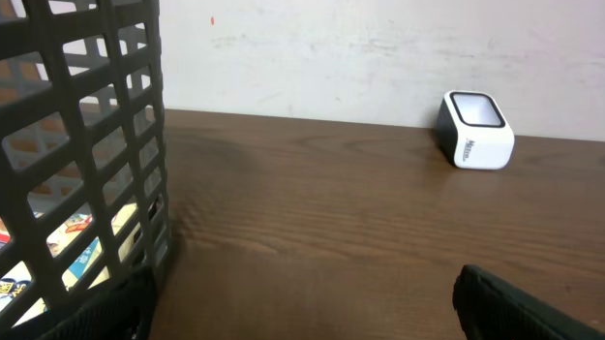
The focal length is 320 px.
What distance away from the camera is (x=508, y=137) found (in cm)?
44.9

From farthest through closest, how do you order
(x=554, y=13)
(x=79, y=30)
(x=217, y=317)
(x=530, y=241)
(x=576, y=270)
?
1. (x=554, y=13)
2. (x=530, y=241)
3. (x=576, y=270)
4. (x=217, y=317)
5. (x=79, y=30)

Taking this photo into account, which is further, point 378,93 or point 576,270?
point 378,93

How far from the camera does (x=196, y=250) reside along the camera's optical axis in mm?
316

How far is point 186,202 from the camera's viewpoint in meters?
0.377

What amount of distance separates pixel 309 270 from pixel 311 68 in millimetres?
366

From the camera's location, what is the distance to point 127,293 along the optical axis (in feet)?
0.268

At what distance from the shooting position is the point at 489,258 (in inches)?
12.86

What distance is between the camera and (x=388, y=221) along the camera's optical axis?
36.9 centimetres

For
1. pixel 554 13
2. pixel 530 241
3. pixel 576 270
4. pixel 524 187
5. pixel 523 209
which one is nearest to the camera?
pixel 576 270

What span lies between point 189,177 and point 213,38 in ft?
0.853

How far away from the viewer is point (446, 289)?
293mm

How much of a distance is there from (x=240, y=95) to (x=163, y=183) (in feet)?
1.172

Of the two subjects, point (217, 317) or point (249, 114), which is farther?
point (249, 114)

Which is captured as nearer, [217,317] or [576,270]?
[217,317]

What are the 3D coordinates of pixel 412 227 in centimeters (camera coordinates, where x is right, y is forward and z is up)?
(12.7, 36.1, -6.6)

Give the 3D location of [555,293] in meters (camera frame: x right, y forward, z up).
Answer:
(0.240, 0.294, -0.117)

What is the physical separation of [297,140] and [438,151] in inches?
9.21

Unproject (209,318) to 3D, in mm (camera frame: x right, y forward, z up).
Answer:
(-76, 256, -121)

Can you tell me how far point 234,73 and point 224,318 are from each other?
0.426m

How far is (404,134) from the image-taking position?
22.38 inches

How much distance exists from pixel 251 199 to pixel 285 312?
0.160 m

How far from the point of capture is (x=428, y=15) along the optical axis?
1.629 feet
